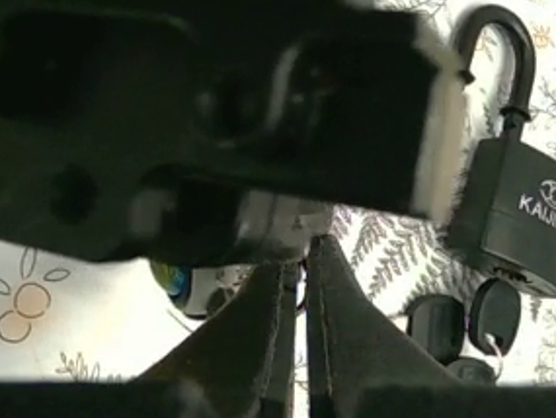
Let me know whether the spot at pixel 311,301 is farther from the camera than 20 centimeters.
No
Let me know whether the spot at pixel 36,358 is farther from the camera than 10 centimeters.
Yes
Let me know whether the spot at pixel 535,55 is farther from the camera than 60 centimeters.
No
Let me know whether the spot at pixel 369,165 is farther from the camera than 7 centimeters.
No
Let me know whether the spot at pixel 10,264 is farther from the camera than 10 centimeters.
Yes
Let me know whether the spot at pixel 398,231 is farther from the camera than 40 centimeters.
No
